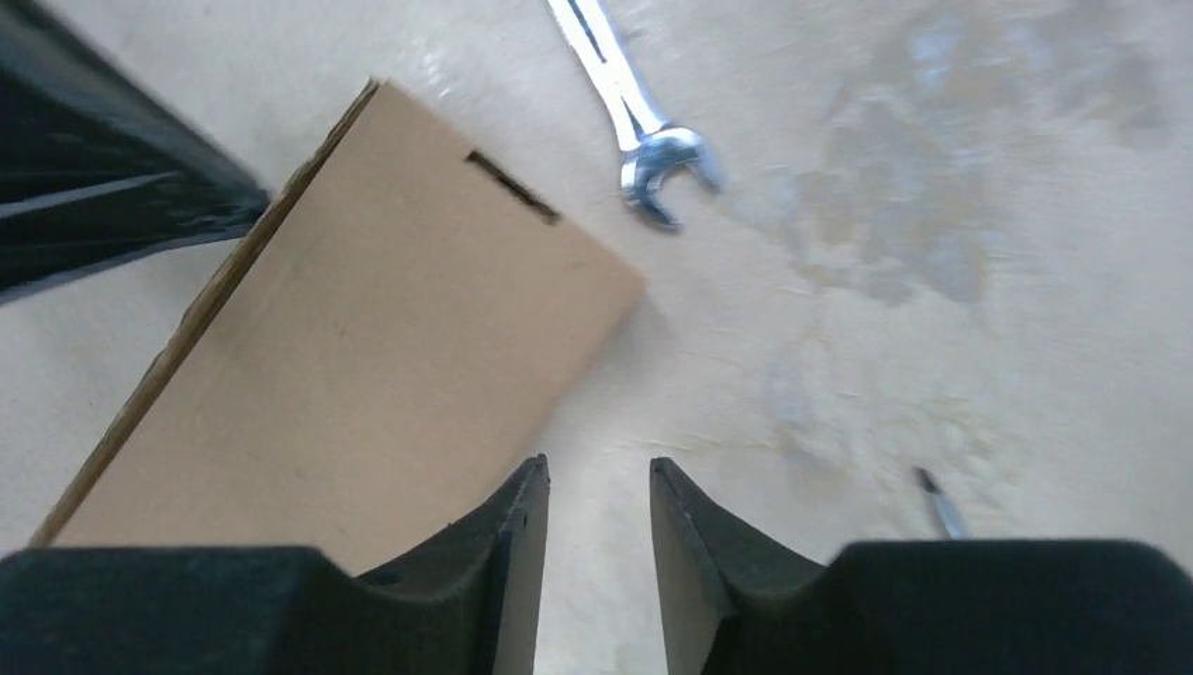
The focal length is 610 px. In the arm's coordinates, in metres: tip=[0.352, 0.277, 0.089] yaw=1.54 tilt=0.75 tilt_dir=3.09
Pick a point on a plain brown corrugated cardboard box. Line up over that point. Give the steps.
Plain brown corrugated cardboard box: pixel (400, 322)
Going straight down, the gripper lands at: (598, 405)
Error right in the image: about -0.054 m
Error up in the image: about 0.031 m
Image right, in the arm's axes = (cos(yaw), sin(yaw)) = (cos(1.54), sin(1.54)) = (0.031, 1.000)
Image up, in the arm's axes = (-sin(yaw), cos(yaw)) = (-1.000, 0.031)
Move = error right * image right + error up * image up = -0.054 * (0.031, 1.000) + 0.031 * (-1.000, 0.031) = (-0.033, -0.053) m
New position = tip + move = (0.352, 0.277) + (-0.033, -0.053) = (0.319, 0.224) m
Length of the move = sqrt((-0.033)^2 + (-0.053)^2) = 0.062 m
Lined up already (within 0.02 m)? 0.062 >= 0.02, so no
